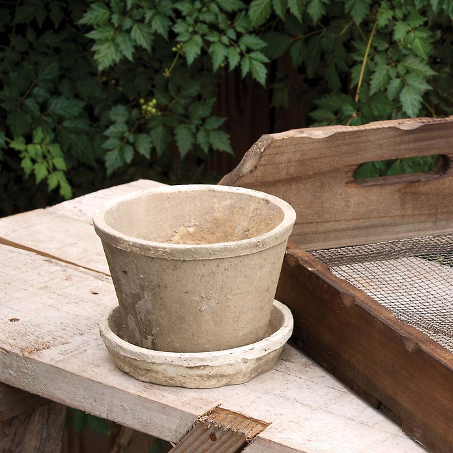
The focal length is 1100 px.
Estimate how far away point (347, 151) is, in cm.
116.6
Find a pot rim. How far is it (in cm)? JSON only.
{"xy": [195, 248], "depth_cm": 94.2}
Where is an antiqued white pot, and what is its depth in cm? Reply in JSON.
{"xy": [194, 265], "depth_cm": 95.4}
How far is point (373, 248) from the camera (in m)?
1.194
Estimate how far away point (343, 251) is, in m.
1.184
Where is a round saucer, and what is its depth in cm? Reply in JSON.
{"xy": [197, 361], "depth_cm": 98.3}
